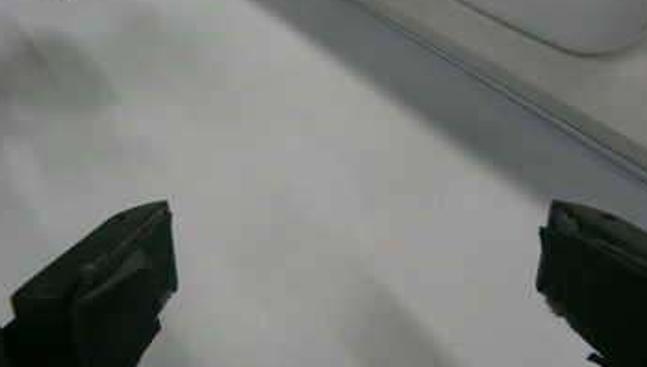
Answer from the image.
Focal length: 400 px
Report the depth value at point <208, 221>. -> Roughly 7.3 inches.
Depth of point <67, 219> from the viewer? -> Somewhere near 7.6 inches.
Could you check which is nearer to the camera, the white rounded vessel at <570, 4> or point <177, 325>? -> Point <177, 325> is the nearer one.
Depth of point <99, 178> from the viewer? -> I'd estimate 8.1 inches.
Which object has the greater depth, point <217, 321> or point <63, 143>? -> Point <63, 143> is more distant.
